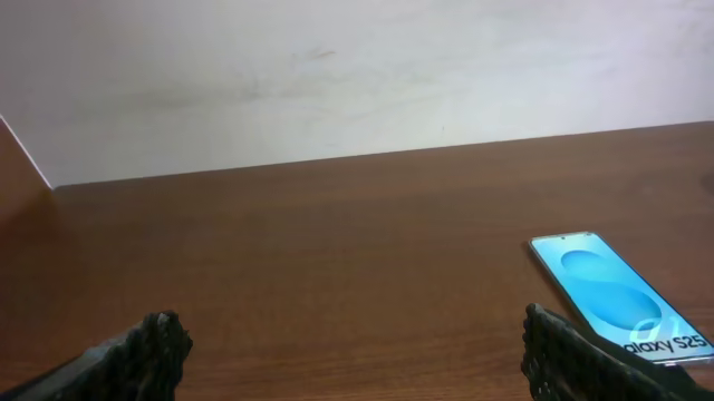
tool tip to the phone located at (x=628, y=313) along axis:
143 millimeters
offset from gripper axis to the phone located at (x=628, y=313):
right 213 millimeters, down 131 millimeters
